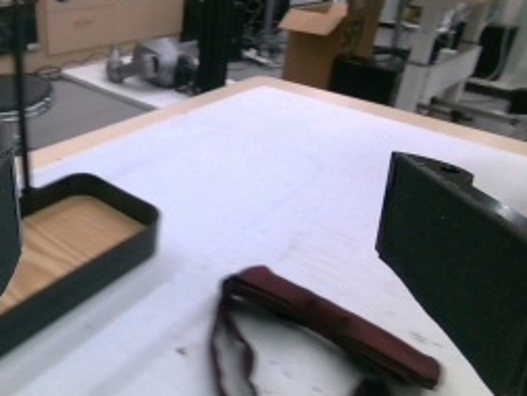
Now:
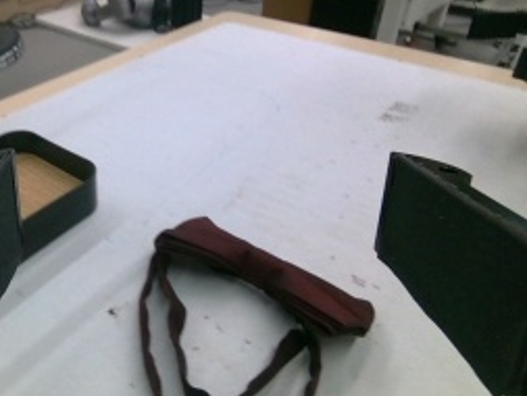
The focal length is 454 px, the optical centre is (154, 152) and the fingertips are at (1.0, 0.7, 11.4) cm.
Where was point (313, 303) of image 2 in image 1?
[383, 351]
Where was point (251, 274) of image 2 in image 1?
[316, 322]
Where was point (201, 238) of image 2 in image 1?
[266, 283]
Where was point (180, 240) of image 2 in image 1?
[247, 284]
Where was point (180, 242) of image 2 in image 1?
[247, 286]
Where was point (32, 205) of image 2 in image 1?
[97, 244]
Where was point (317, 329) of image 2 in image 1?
[389, 377]
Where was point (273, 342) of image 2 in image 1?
[342, 391]
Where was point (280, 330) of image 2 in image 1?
[348, 379]
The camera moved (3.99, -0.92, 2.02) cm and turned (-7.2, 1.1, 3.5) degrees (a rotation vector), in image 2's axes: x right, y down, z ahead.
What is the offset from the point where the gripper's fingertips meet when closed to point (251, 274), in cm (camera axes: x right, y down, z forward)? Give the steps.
Match in image 1: (316, 322)
Lens distortion: small
With the camera's turn undone = (316, 322) rotated by (7.2, -1.1, -3.5) degrees = (309, 249)
Parallax in x = 309 - 251 = 58 px
Pixels from centre = 309 - 154 = 155 px
Depth = (focal length * move right - pixels from centre * move ahead) / parallax = (454 * 3.99 - 155 * 2.02) / 58 = (1811.46 - 313.1) / 58 = 1498.36 / 58 = 25.8 cm
Right of the camera = (x - centre x) * depth / focal length = (251 - 154) * 25.8 / 454 = 5.5 cm
Down from the camera = (y - centre y) * depth / focal length = (274 - 152) * 25.8 / 454 = 6.9 cm
From the fingertips = (right, down, depth) - fingertips = (5.5, 6.9, 25.8) - (1.0, 0.7, 11.4) = (4.5, 6.2, 14.4) cm
Is that point where the fingertips would close? no
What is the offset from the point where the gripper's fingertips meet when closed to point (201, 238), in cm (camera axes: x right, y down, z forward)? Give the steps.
Match in image 1: (266, 283)
Lens distortion: small
With the camera's turn undone = (266, 283) rotated by (7.2, -1.1, -3.5) degrees = (260, 216)
Parallax in x = 260 - 201 = 59 px
Pixels from centre = 260 - 154 = 106 px
Depth = (focal length * move right - pixels from centre * move ahead) / parallax = (454 * 3.99 - 106 * 2.02) / 59 = (1811.46 - 214.12) / 59 = 1597.34 / 59 = 27.1 cm
Right of the camera = (x - centre x) * depth / focal length = (201 - 154) * 27.1 / 454 = 2.8 cm
Down from the camera = (y - centre y) * depth / focal length = (238 - 152) * 27.1 / 454 = 5.1 cm
From the fingertips = (right, down, depth) - fingertips = (2.8, 5.1, 27.1) - (1.0, 0.7, 11.4) = (1.8, 4.4, 15.7) cm
Is that point where the fingertips would close? no
